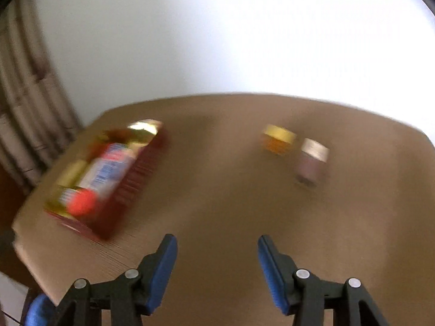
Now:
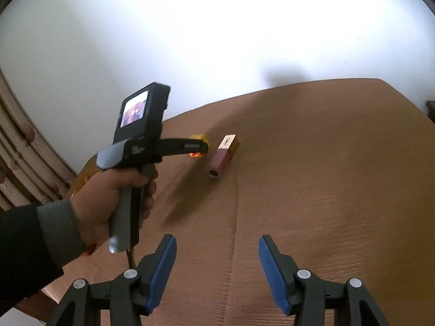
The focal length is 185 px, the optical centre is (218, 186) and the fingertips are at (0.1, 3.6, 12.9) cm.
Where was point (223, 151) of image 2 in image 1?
[315, 159]
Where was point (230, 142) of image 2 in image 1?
[324, 155]
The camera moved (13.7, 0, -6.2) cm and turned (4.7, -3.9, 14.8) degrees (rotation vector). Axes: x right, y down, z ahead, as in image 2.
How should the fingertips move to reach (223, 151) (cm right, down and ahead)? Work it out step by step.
Match in image 1: (315, 159)
Lens distortion: too large to triangulate
Depth by eye ≈ 29.7 cm
Right of the camera = (x - centre x) * depth / focal length = (223 - 218) * 29.7 / 185 = 0.8 cm
Down from the camera = (y - centre y) * depth / focal length = (151 - 186) * 29.7 / 185 = -5.6 cm
Offset = (right, down, depth) - fingertips = (0.8, -5.6, 29.7) - (0.1, 3.6, 12.9) = (0.7, -9.2, 16.8) cm
Would closing now pinch that exact spot? no
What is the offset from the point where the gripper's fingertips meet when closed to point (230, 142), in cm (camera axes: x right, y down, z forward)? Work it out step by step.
Match in image 1: (324, 155)
Lens distortion: too large to triangulate
Depth by eye ≈ 30.5 cm
Right of the camera = (x - centre x) * depth / focal length = (230 - 218) * 30.5 / 185 = 2.0 cm
Down from the camera = (y - centre y) * depth / focal length = (142 - 186) * 30.5 / 185 = -7.3 cm
Offset = (right, down, depth) - fingertips = (2.0, -7.3, 30.5) - (0.1, 3.6, 12.9) = (1.9, -10.9, 17.6) cm
Would closing now pinch that exact spot? no
